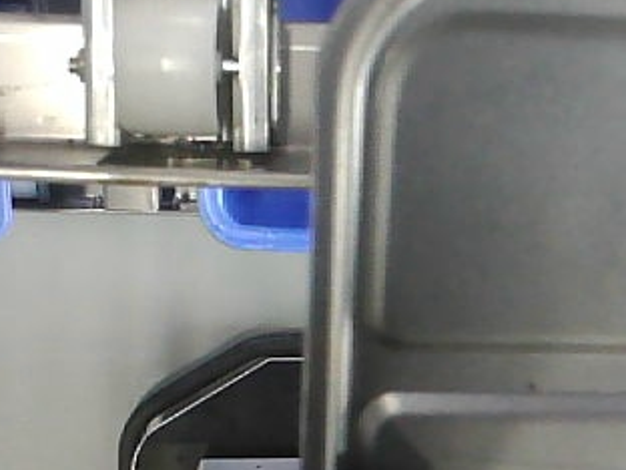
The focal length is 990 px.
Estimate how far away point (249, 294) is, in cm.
106.3
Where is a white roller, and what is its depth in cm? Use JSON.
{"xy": [167, 29], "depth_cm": 22.2}
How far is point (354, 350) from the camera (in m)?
0.115
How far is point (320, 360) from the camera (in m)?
0.117
